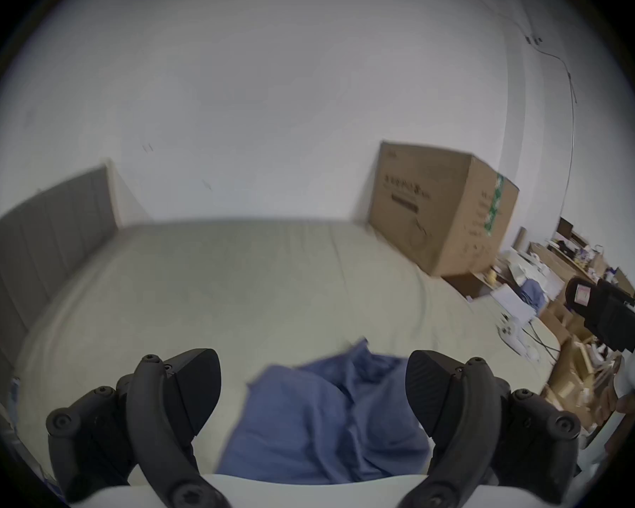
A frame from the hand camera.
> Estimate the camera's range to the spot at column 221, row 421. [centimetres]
22.3 centimetres
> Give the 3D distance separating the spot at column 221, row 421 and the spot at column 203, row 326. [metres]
0.222 metres
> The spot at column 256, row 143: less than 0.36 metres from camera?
no
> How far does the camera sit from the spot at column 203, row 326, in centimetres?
38.9 centimetres
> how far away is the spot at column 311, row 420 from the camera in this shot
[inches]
10.0 inches
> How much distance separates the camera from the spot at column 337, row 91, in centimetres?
81.3 centimetres
